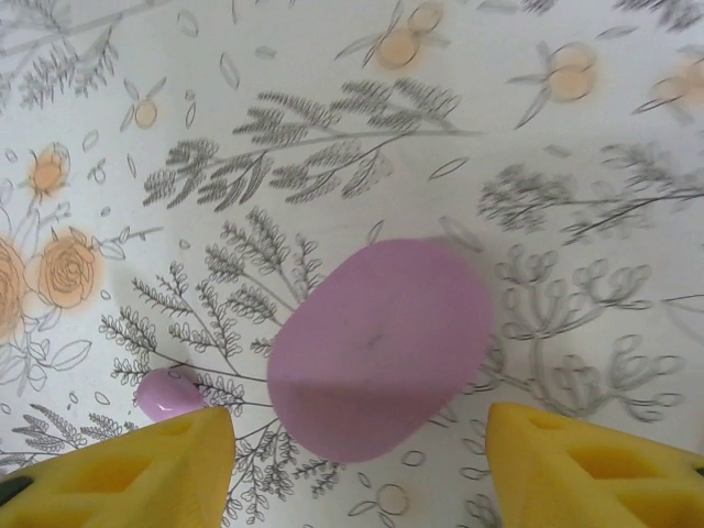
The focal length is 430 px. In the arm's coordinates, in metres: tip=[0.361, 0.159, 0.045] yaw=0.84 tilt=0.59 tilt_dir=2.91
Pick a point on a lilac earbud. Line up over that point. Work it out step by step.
Lilac earbud: pixel (168, 394)
Spot straight below the gripper: (392, 395)
Offset right in the image ≈ -0.072 m
Offset up in the image ≈ -0.002 m
Image right, in the arm's axes = (cos(yaw), sin(yaw)) = (cos(0.84), sin(0.84)) = (0.667, 0.745)
Image up, in the arm's axes = (-sin(yaw), cos(yaw)) = (-0.745, 0.667)
Move = offset right · image right + offset up · image up = -0.072 · (0.667, 0.745) + (-0.002) · (-0.745, 0.667) = (-0.047, -0.055) m
New position = tip + move = (0.361, 0.159) + (-0.047, -0.055) = (0.314, 0.104) m
Distance to move = √((-0.047)² + (-0.055)²) = 0.072 m
Lined up to begin with (within 0.02 m)? 0.072 ≥ 0.02, so no
